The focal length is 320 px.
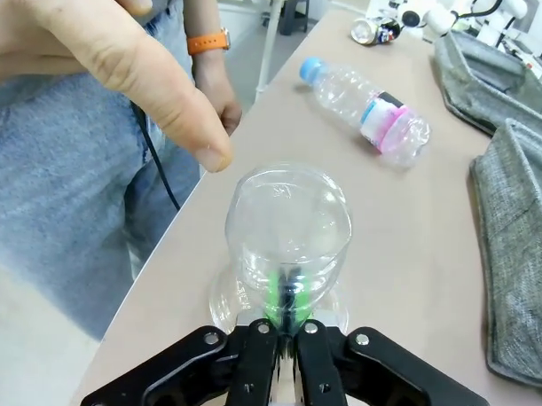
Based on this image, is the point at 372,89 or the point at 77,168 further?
the point at 372,89

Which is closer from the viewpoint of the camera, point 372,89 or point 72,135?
point 72,135

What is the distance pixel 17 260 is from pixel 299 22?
3.11 meters

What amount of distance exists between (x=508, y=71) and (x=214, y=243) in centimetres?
71.5

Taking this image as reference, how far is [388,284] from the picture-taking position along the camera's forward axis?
0.23 m

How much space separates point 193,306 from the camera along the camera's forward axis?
0.644 feet

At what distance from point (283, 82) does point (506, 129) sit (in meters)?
0.27

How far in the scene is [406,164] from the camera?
0.31 meters

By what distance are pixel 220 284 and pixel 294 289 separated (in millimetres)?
96

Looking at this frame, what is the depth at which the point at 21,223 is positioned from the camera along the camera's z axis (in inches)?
8.29

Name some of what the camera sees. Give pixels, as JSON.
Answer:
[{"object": "cup", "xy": [288, 228]}]

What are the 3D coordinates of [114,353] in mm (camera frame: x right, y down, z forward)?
(-96, 91, 166)

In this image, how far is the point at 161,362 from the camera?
8.9 cm

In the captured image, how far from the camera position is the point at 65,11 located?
7.2cm

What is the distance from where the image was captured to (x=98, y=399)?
0.226 ft

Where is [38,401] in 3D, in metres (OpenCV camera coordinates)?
(-0.753, 0.634, 0.694)

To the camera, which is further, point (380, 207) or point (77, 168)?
point (380, 207)

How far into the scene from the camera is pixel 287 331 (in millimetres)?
113
